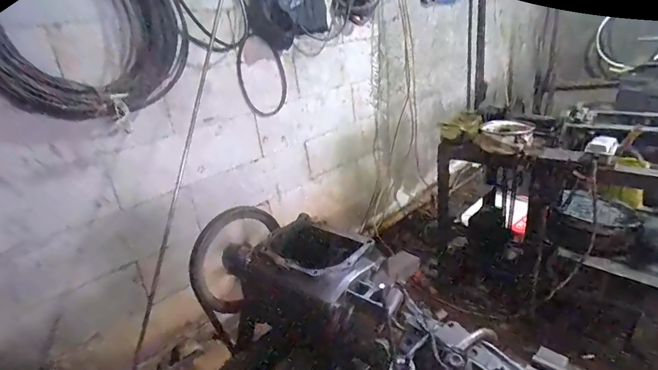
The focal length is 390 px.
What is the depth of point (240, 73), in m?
1.60
